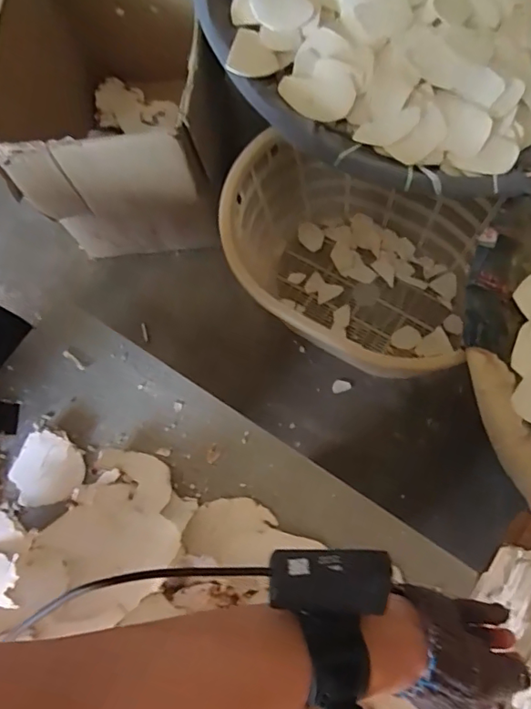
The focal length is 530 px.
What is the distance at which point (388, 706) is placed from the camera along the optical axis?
467 mm

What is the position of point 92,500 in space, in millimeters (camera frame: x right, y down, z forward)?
(-181, 156, 563)

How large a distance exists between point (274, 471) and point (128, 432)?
0.175 metres

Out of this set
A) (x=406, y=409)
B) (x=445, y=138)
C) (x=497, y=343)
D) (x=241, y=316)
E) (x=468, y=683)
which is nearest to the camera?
(x=468, y=683)

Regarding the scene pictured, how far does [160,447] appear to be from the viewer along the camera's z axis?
60.6 centimetres

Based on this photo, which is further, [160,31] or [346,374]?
[160,31]

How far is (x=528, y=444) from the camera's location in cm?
78.7

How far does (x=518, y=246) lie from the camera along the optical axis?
2.931 ft

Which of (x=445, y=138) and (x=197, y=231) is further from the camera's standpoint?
(x=197, y=231)

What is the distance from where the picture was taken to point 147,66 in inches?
56.12

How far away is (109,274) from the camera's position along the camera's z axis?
1362 millimetres

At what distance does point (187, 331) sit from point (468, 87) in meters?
0.762

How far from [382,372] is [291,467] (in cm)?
62.2

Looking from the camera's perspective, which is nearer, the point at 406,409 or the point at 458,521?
the point at 458,521

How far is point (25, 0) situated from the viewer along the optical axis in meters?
1.219

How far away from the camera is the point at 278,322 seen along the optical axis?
1226mm

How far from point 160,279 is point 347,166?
0.554 m

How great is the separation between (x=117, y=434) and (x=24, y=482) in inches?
4.54

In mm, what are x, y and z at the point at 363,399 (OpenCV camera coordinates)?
(220, 103, 1152)

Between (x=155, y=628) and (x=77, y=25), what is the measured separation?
141.1cm

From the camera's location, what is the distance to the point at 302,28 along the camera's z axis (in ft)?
3.440

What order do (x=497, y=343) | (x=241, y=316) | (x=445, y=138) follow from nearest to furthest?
(x=497, y=343) → (x=445, y=138) → (x=241, y=316)

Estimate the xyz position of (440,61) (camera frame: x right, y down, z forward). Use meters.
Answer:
(0.319, -0.524, 0.989)
